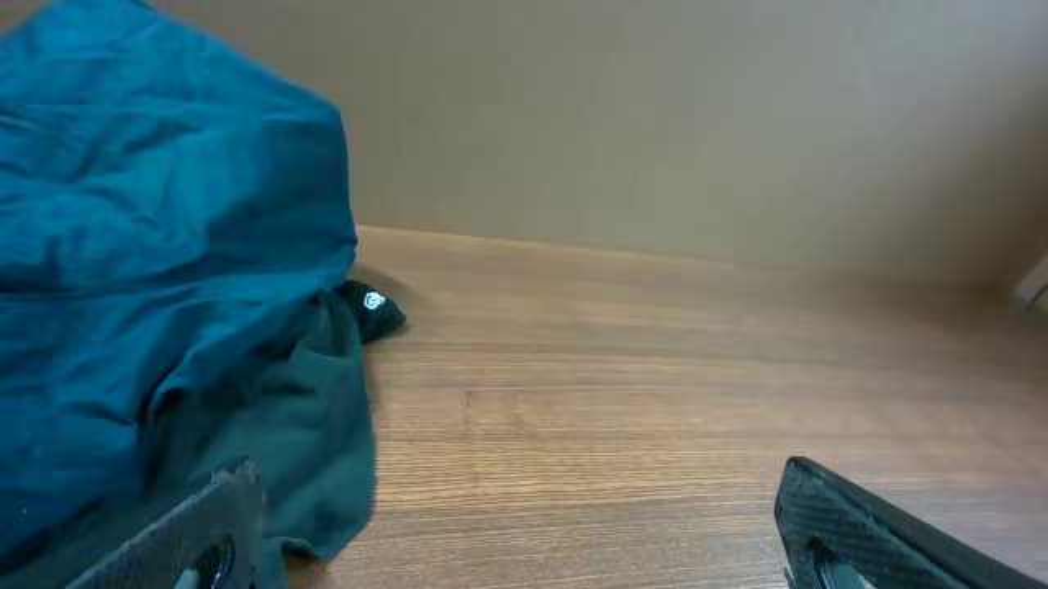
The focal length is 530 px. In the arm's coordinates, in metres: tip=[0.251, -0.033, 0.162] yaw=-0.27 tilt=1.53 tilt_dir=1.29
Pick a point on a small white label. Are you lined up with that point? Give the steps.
Small white label: pixel (372, 300)
Spot straight below the gripper: below the picture
Offset right in the picture ~ -0.095 m
Offset up in the picture ~ 0.310 m
Picture right, in the arm's axes = (cos(yaw), sin(yaw)) = (cos(-0.27), sin(-0.27)) = (0.964, -0.267)
Picture up, in the arm's axes = (-sin(yaw), cos(yaw)) = (0.267, 0.964)
Move = offset right * picture right + offset up * picture up = -0.095 * (0.964, -0.267) + 0.310 * (0.267, 0.964) = (-0.009, 0.324) m
Goal = tip + move = (0.251, -0.033) + (-0.009, 0.324) = (0.242, 0.291) m
Length of the move = sqrt((-0.009)**2 + 0.324**2) = 0.324 m
Lined up (within 0.02 m)? 0.324 >= 0.02, so no
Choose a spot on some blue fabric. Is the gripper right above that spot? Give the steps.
Blue fabric: pixel (176, 221)
Spot straight below the gripper: below the picture
Offset right in the picture ~ -0.182 m
Offset up in the picture ~ 0.203 m
Picture right, in the arm's axes = (cos(yaw), sin(yaw)) = (cos(-0.27), sin(-0.27)) = (0.964, -0.267)
Picture up, in the arm's axes = (-sin(yaw), cos(yaw)) = (0.267, 0.964)
Move = offset right * picture right + offset up * picture up = -0.182 * (0.964, -0.267) + 0.203 * (0.267, 0.964) = (-0.121, 0.244) m
Goal = tip + move = (0.251, -0.033) + (-0.121, 0.244) = (0.130, 0.211) m
Length of the move = sqrt((-0.121)**2 + 0.244**2) = 0.272 m
Lined up (within 0.02 m)? 0.272 >= 0.02, so no
